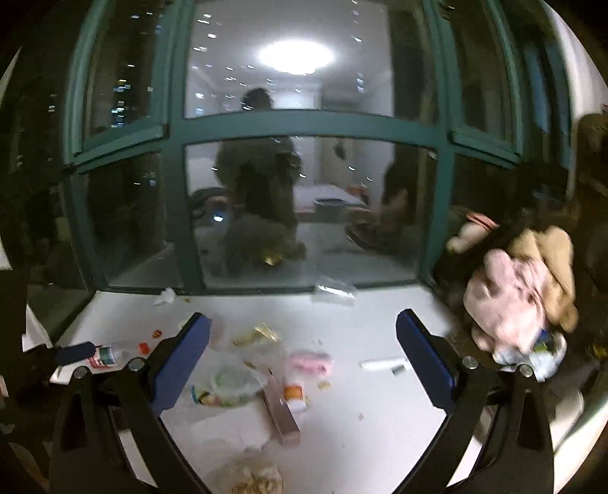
Input: whats closer to the camera the brown box located at (281, 414) or the surface at (373, 65)
Output: brown box located at (281, 414)
Input: Answer this for the image: the surface at (287, 264) closer to the camera than the pink wrapper located at (310, 361)? Answer yes or no.
Output: no
Input: What is the depth value of the surface at (406, 211), in mm?
Output: 694
Input: What depth would a depth sensor at the camera report for the surface at (362, 264), in mm?
Output: 771
Input: Any idea how far the pink wrapper located at (310, 361) is from the surface at (229, 145), in mm?
Output: 589
Input: Of the two, the surface at (315, 276) and the surface at (229, 145), which is closest to the camera?
Output: surface at (229, 145)
Input: Tell me the distance between the camera and the surface at (220, 373). Give it in mm.
Output: 374
